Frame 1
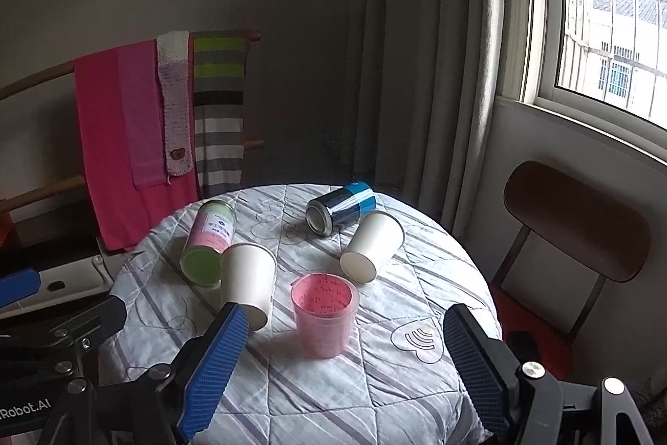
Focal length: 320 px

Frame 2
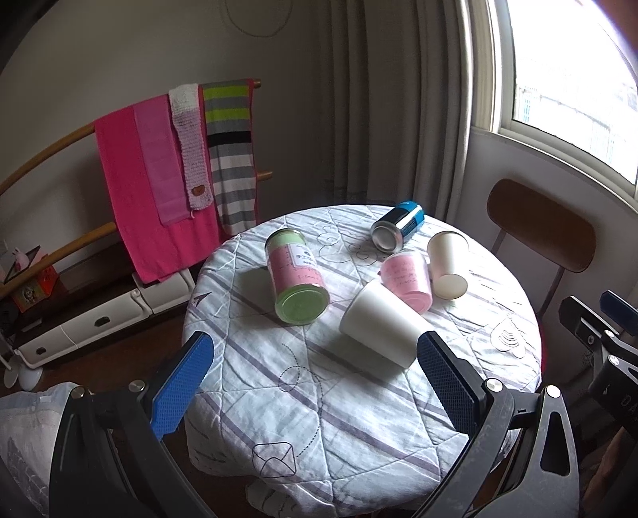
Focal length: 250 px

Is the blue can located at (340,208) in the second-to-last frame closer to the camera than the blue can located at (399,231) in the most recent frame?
no
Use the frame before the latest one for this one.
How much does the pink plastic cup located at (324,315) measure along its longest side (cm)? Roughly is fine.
9 centimeters
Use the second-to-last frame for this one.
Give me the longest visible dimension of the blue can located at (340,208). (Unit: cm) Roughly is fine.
13 centimeters
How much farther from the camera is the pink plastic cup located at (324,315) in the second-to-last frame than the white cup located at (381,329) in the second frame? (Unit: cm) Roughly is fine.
5 centimeters
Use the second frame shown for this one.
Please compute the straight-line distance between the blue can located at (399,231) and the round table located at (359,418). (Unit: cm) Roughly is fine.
29 centimeters
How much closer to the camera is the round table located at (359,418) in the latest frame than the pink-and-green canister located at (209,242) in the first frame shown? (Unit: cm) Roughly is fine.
18 centimeters
